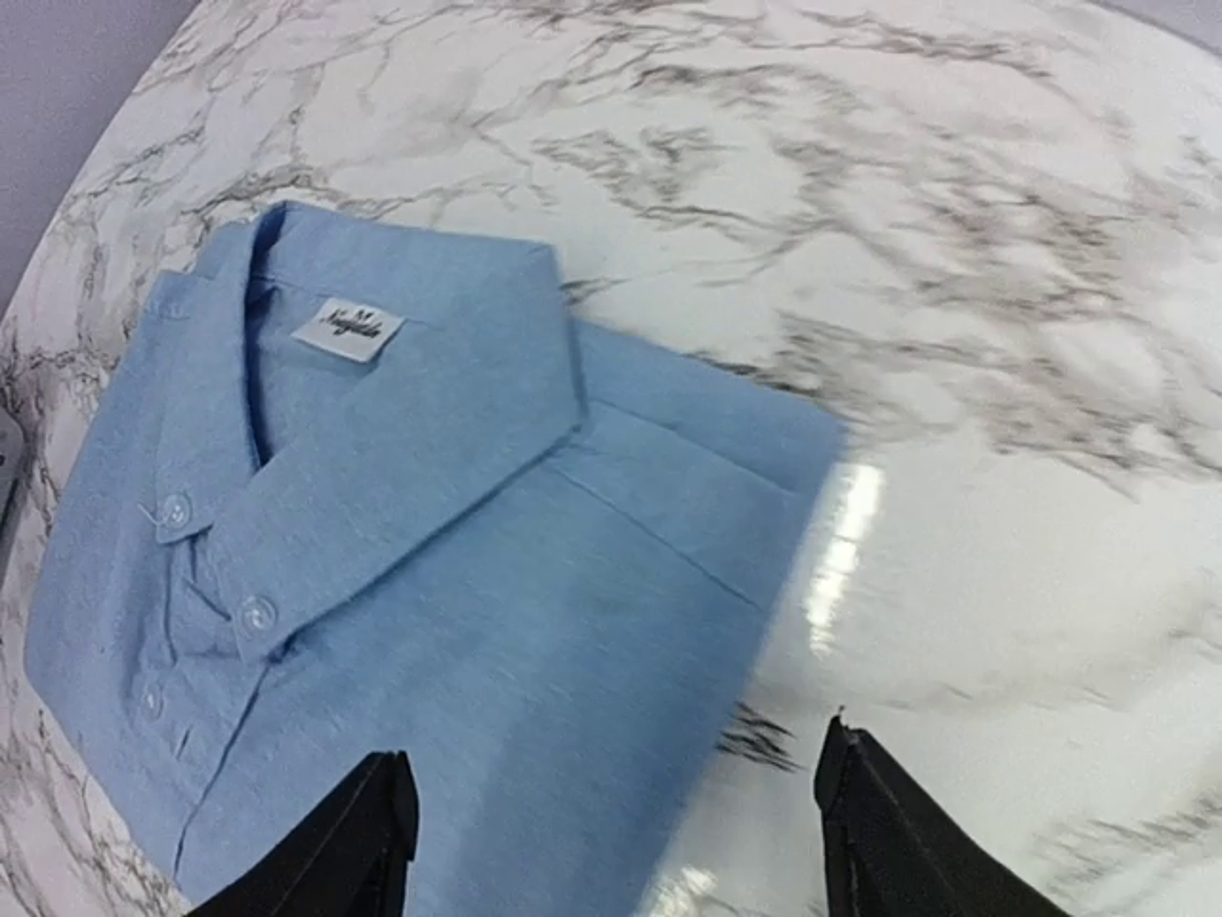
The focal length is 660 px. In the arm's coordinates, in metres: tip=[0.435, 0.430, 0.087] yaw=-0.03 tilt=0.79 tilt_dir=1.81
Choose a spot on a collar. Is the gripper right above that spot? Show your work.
Collar: at (468, 392)
Going straight down, the gripper lands at: (657, 743)
Gap right in the image ≈ -0.044 m
Gap up in the image ≈ 0.085 m
Image right, in the arm's axes = (cos(yaw), sin(yaw)) = (cos(-0.03), sin(-0.03)) = (1.000, -0.030)
Image up, in the arm's axes = (-sin(yaw), cos(yaw)) = (0.030, 1.000)
Move = gap right × image right + gap up × image up = -0.044 × (1.000, -0.030) + 0.085 × (0.030, 1.000) = (-0.041, 0.086) m
New position = tip + move = (0.435, 0.430) + (-0.041, 0.086) = (0.394, 0.516) m
Distance to move = √((-0.041)² + 0.086²) = 0.095 m
Lined up (within 0.02 m)? 0.095 ≥ 0.02, so no
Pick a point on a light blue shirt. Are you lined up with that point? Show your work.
Light blue shirt: at (489, 549)
Going straight down, the gripper lands at: (657, 743)
Gap right in the image ≈ -0.041 m
Gap up in the image ≈ 0.048 m
Image right, in the arm's axes = (cos(yaw), sin(yaw)) = (cos(-0.03), sin(-0.03)) = (1.000, -0.030)
Image up, in the arm's axes = (-sin(yaw), cos(yaw)) = (0.030, 1.000)
Move = gap right × image right + gap up × image up = -0.041 × (1.000, -0.030) + 0.048 × (0.030, 1.000) = (-0.040, 0.049) m
New position = tip + move = (0.435, 0.430) + (-0.040, 0.049) = (0.395, 0.479) m
Distance to move = √((-0.040)² + 0.049²) = 0.063 m
Lined up (within 0.02 m)? 0.063 ≥ 0.02, so no
